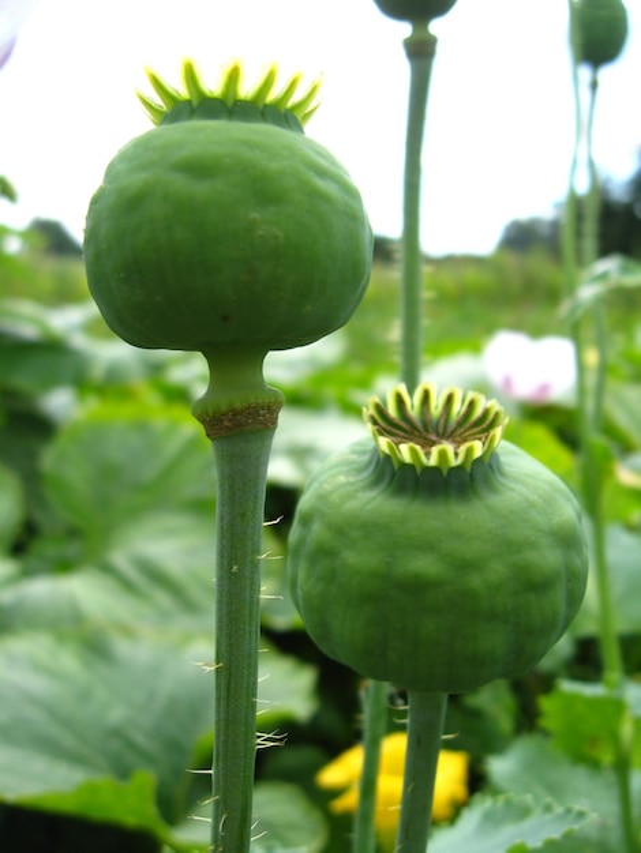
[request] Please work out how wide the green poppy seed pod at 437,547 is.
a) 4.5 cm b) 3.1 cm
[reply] a) 4.5 cm
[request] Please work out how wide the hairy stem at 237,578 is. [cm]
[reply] 0.6 cm
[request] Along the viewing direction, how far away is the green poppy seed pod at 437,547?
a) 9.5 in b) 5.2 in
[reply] a) 9.5 in
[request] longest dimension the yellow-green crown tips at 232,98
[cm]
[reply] 2.5 cm
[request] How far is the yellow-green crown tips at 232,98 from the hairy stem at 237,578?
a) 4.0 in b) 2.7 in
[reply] b) 2.7 in
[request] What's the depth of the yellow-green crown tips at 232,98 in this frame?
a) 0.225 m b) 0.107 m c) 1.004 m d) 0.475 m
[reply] a) 0.225 m
